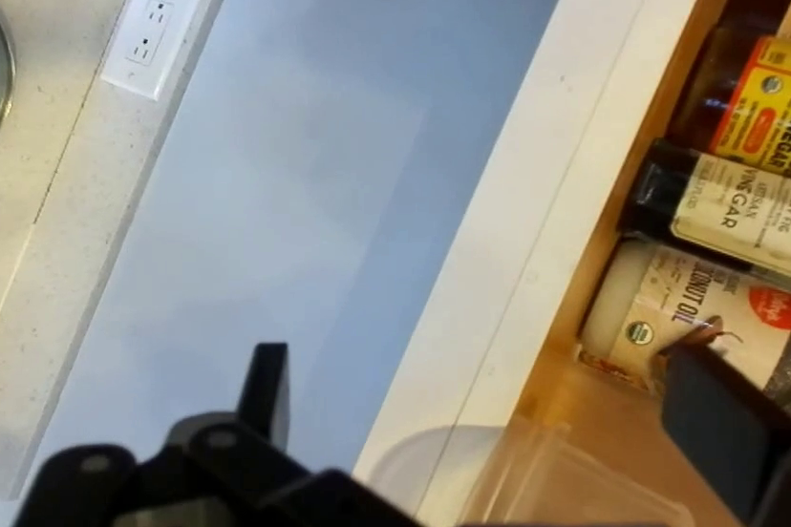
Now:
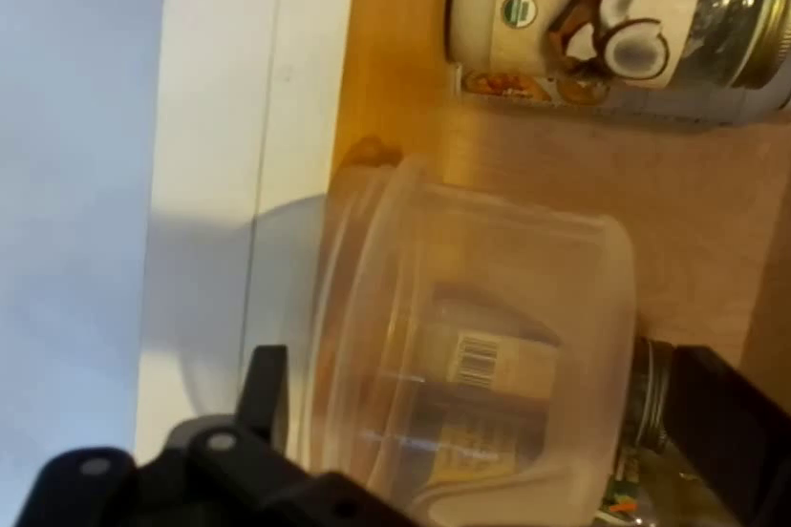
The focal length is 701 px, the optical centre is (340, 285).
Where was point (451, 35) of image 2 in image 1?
[584, 328]
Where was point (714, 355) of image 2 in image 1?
on the gripper
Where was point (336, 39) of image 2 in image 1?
[529, 361]
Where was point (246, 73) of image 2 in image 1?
[466, 360]
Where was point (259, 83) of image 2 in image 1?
[472, 369]
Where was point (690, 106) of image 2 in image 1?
hidden
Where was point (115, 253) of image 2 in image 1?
hidden
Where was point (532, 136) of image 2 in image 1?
[625, 406]
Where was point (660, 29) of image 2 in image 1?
hidden
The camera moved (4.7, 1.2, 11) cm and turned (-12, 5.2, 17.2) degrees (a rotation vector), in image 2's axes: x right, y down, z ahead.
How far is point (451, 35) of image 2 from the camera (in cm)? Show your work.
In image 1: (584, 328)
Lens distortion: small
Corrected for the turn = (584, 328) rotated by (12, -5.2, -17.2) degrees = (499, 119)
Disparity in y = 119 - 35 = 84 px
Pixels from centre = 119 - 285 = -166 px
Depth = (focal length × move down - pixels from centre × move ahead) / disparity = (701 × 1.2 - (-166) × 11) / 84 = (841.2 - (-1826)) / 84 = 2667.2 / 84 = 31.8 cm
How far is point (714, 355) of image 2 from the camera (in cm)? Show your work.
In image 1: it moves with the camera, so can't triangulate
Estimated depth ≈ 14.8 cm
